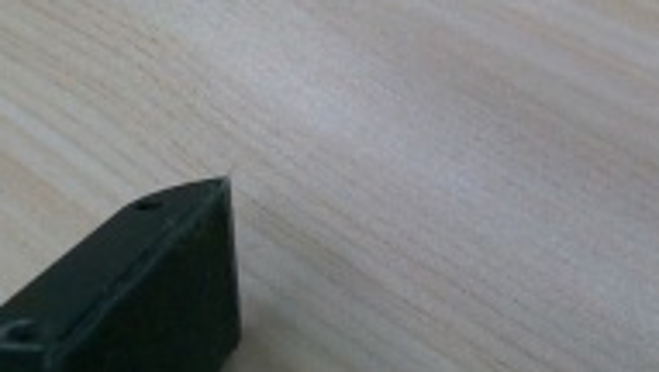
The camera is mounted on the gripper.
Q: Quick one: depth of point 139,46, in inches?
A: 5.2
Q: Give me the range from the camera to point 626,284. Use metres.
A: 0.100
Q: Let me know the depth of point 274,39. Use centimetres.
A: 12.9
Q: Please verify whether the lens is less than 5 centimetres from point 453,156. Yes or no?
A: No.
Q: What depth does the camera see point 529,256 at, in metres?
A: 0.105
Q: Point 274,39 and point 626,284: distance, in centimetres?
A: 7.0
